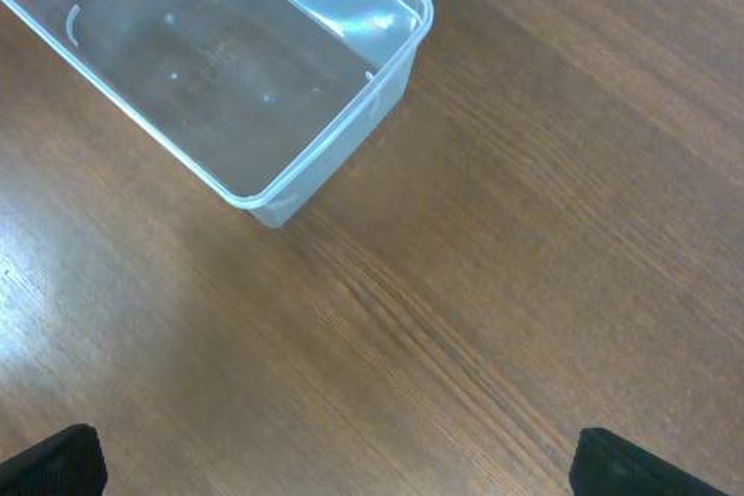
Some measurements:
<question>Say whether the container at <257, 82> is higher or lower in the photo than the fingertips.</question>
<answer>higher</answer>
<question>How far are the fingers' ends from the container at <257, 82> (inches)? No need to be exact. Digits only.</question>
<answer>15</answer>
